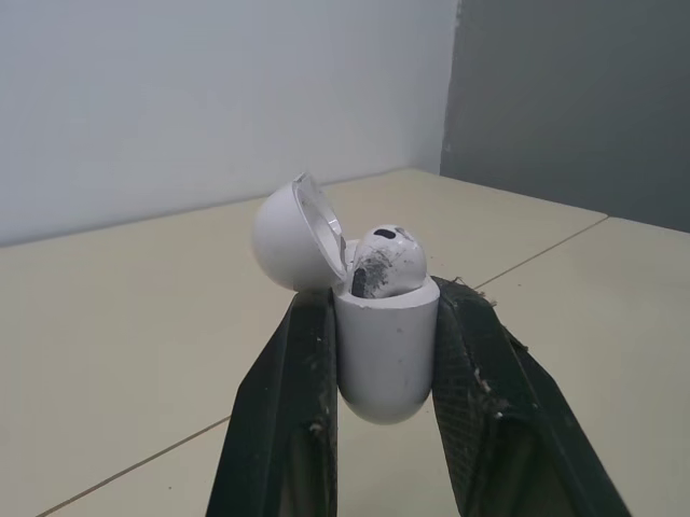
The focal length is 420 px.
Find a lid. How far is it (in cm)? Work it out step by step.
Position in the image: (298, 241)
Edge pixels: (274, 193), (321, 287)
Size in pixels = √((321 − 274)² + (287 − 193)²) = 105 px
Actual size ≈ 2.0 cm
Distance = focal length × actual size ÷ size in pixels = 420 × 2.0 ÷ 105 = 8.0 cm
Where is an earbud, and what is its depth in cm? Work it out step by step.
Position in the image: (389, 264)
Edge pixels: (354, 261), (425, 261)
Size in pixels = 425 − 354 = 71 px
Actual size ≈ 1.4 cm
Distance = focal length × actual size ÷ size in pixels = 420 × 1.4 ÷ 71 = 8.3 cm
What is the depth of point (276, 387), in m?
0.063
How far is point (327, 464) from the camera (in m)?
0.060
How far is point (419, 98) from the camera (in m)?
0.853
